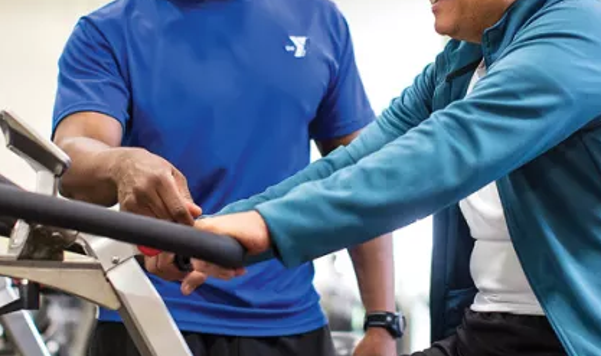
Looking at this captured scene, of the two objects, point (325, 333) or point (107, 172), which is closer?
point (107, 172)

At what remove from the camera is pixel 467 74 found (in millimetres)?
1851

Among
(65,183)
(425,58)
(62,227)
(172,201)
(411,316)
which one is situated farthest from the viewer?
(425,58)

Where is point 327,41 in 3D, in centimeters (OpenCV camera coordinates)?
(6, -30, 236)

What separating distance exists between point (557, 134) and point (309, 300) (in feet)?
3.22

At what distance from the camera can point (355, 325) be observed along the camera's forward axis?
7.76 meters

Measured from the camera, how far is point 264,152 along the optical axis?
220 centimetres

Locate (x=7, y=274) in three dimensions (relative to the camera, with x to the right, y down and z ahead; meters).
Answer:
(-0.36, 0.12, 1.34)

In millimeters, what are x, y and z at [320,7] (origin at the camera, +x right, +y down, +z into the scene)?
(45, -380, 2385)

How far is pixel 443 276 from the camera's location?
1881 mm

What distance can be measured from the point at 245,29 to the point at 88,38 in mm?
324

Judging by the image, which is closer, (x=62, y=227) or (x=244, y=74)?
(x=62, y=227)

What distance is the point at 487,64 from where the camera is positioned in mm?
1727

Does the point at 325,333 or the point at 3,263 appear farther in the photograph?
the point at 325,333

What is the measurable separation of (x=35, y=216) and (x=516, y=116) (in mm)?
617

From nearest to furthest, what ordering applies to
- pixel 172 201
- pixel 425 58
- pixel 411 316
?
pixel 172 201 → pixel 411 316 → pixel 425 58

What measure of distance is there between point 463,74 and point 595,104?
47cm

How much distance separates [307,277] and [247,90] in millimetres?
419

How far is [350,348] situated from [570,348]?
2.60 meters

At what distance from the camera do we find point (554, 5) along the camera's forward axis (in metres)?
1.56

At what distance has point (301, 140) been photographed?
7.51 feet

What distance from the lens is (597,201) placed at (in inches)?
57.9

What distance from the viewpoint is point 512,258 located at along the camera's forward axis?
1.65 meters
